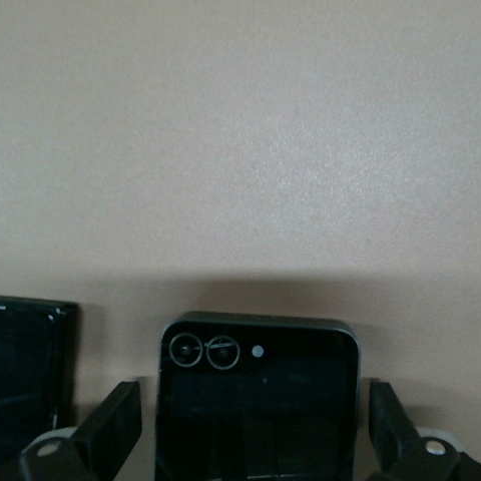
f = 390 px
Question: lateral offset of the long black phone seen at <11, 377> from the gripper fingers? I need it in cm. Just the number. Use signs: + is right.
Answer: -8.9

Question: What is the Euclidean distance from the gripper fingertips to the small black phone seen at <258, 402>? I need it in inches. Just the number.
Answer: 1.0

